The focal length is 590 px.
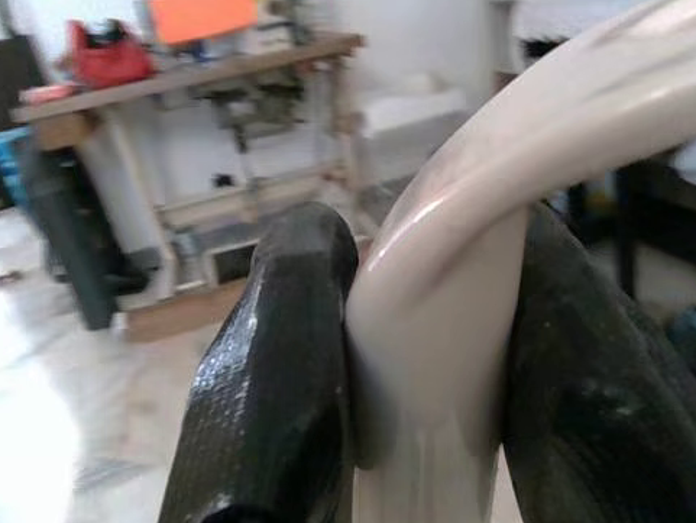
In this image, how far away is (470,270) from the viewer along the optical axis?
0.202 ft

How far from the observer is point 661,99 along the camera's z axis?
0.083 meters

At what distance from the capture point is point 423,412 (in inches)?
2.83

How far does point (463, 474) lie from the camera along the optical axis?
7.8 centimetres

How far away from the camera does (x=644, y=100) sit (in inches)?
3.32

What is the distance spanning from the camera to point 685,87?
8.1 centimetres

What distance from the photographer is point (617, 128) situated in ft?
0.286

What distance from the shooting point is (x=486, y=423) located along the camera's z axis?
0.244 feet

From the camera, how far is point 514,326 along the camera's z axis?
7.0 cm
